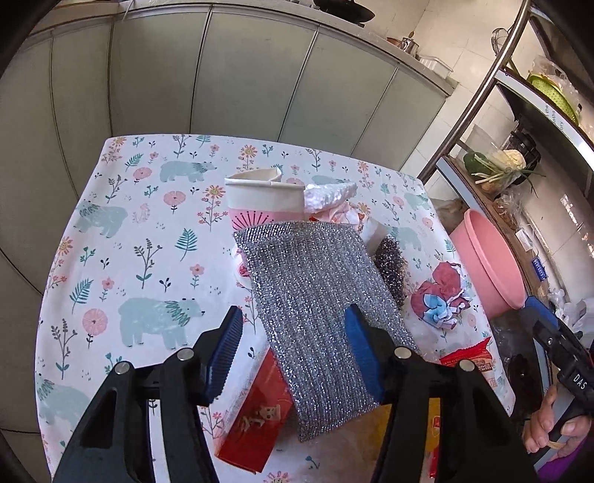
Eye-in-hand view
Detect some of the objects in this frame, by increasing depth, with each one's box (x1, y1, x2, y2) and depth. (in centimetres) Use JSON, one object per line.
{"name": "red box", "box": [216, 349, 293, 473], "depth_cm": 7.8}
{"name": "silver scrubbing cloth", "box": [234, 221, 418, 441], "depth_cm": 12.9}
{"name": "paper cup", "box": [225, 168, 305, 288], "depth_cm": 13.1}
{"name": "crumpled colorful paper", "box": [411, 262, 470, 329], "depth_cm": 18.6}

